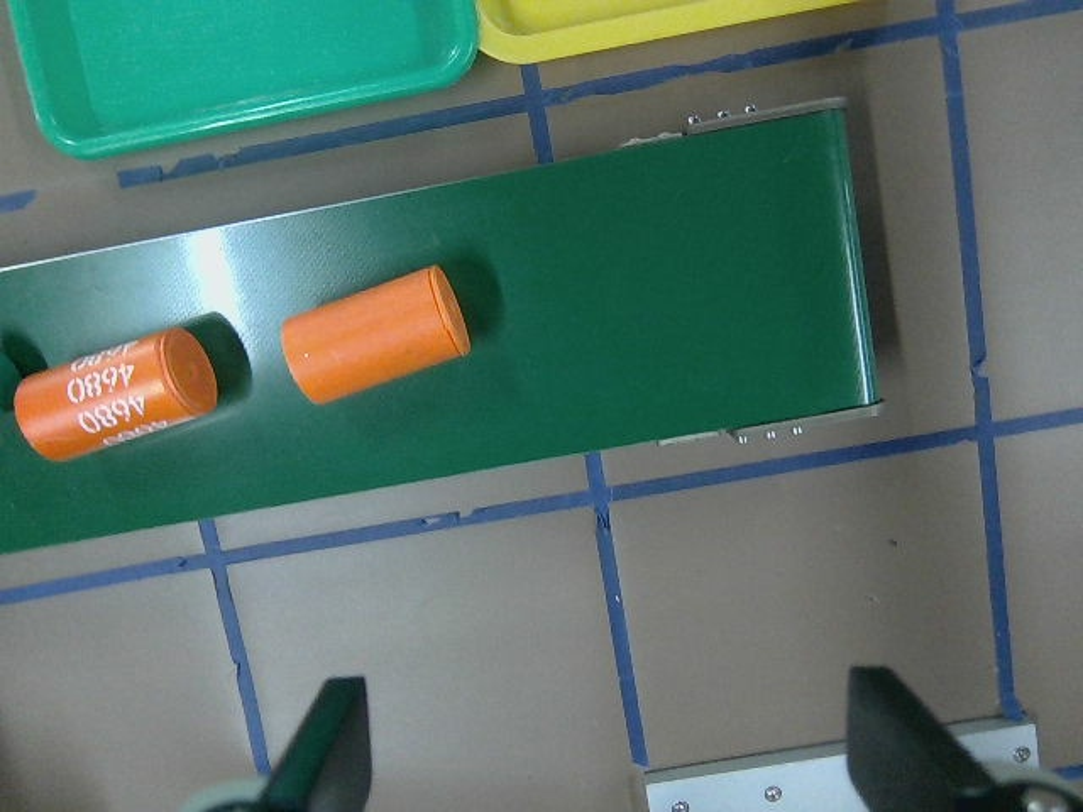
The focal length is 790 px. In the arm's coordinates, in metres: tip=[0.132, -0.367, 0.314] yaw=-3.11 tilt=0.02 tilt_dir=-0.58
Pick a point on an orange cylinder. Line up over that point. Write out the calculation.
Orange cylinder: pixel (396, 329)
Spot straight below the gripper: (575, 447)
Error right in the picture ≈ -0.086 m
Error up in the picture ≈ 0.076 m
Picture right, in the arm's axes = (cos(yaw), sin(yaw)) = (cos(-3.11), sin(-3.11)) = (-1.000, -0.032)
Picture up, in the arm's axes = (-sin(yaw), cos(yaw)) = (0.032, -1.000)
Move = error right × picture right + error up × picture up = -0.086 × (-1.000, -0.032) + 0.076 × (0.032, -1.000) = (0.088, -0.073) m
Goal = tip + move = (0.132, -0.367) + (0.088, -0.073) = (0.220, -0.440) m
Length of the move = √(0.088² + (-0.073)²) = 0.114 m
Lined up to begin with (within 0.02 m)? 0.114 ≥ 0.02, so no
